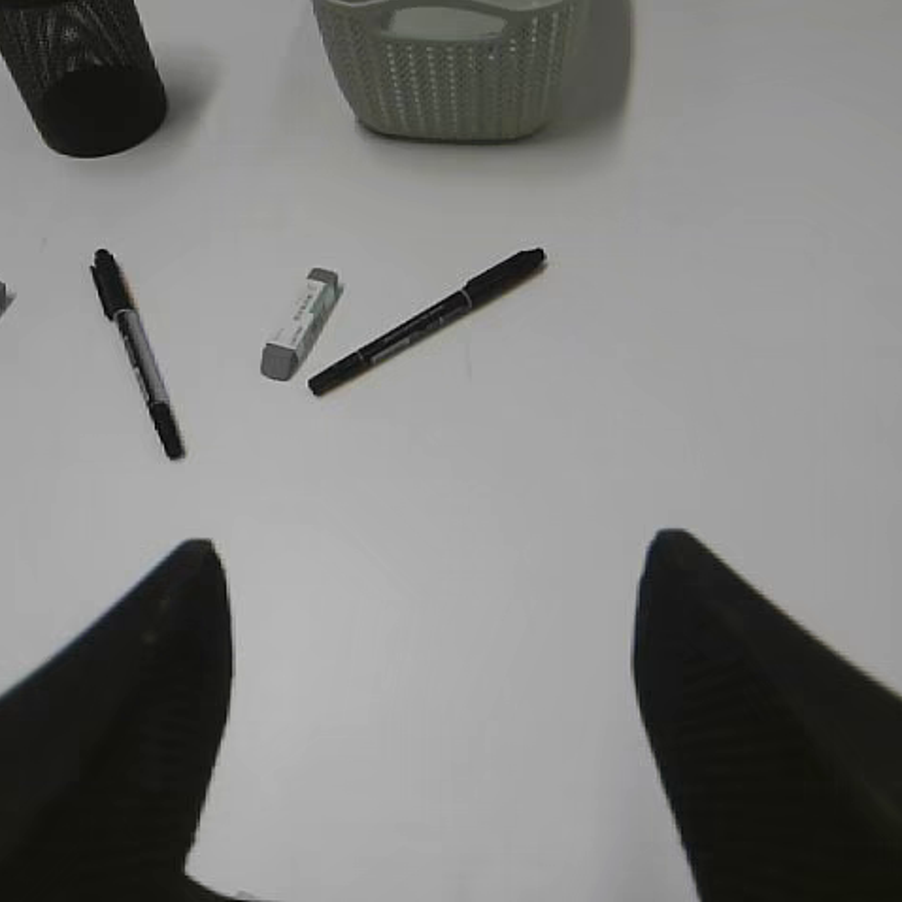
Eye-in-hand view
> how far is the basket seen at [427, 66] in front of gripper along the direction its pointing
Projected onto the approach axis, the distance from the fingertips to the basket seen at [427, 66] comes to 407 millimetres.
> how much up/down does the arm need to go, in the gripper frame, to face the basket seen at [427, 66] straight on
Seen from the wrist camera, the basket seen at [427, 66] sits off the gripper axis vertically, at 38 millimetres up.
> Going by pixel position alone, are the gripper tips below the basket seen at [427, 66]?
Yes.
